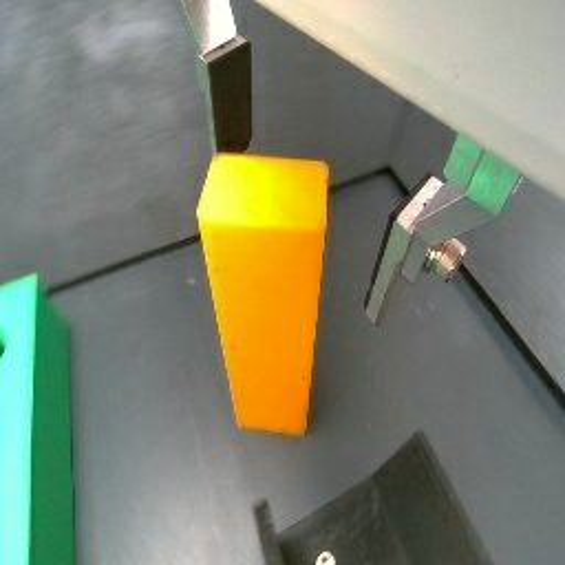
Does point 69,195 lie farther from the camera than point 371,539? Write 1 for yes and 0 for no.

1

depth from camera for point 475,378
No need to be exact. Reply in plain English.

26 cm, roughly.

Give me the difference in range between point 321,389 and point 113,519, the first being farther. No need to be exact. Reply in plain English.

By about 4 cm.

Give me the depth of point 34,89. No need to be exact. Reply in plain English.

Depth: 28 cm.

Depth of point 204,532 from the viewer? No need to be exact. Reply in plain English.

21 cm from the camera.

